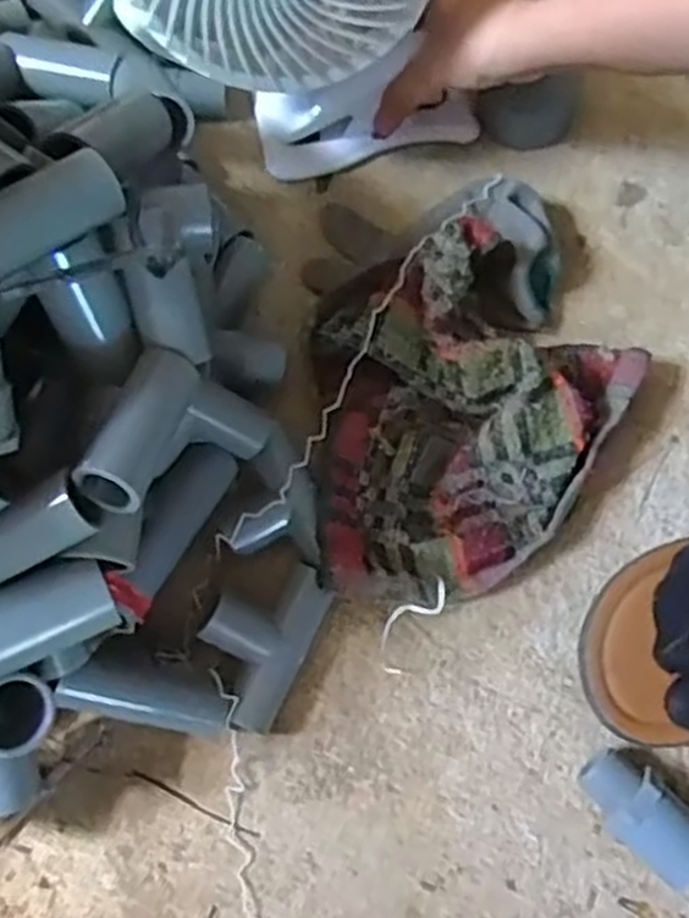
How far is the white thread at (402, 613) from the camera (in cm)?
46.8
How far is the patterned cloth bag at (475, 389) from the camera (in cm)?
48.8
